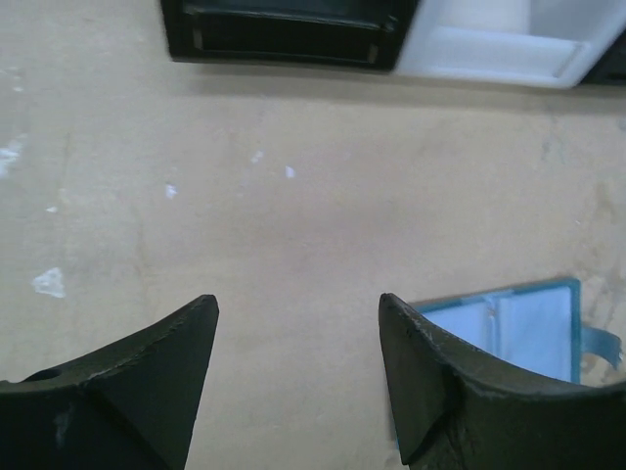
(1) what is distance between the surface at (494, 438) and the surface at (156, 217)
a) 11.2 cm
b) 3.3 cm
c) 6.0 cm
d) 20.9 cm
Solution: d
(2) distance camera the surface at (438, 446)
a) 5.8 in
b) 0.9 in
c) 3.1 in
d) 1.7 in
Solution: c
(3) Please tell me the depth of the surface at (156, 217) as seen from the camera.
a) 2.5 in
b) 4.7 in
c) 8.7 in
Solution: c
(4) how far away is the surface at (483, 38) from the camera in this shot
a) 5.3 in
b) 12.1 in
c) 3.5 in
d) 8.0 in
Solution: d
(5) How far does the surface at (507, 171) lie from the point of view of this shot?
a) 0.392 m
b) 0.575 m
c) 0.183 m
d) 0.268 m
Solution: d
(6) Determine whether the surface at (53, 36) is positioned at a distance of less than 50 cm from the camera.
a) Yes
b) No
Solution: a
